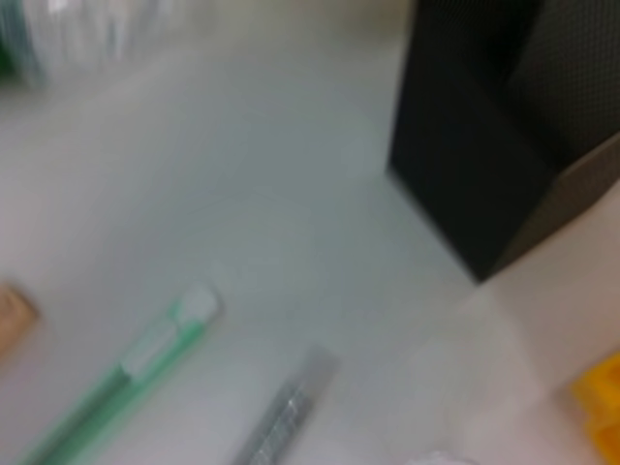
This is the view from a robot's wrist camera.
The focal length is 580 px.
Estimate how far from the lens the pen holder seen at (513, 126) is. 17.3 cm.
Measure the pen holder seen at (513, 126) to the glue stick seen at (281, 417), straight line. 14.8 cm.
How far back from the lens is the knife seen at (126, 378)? 25.4 cm.
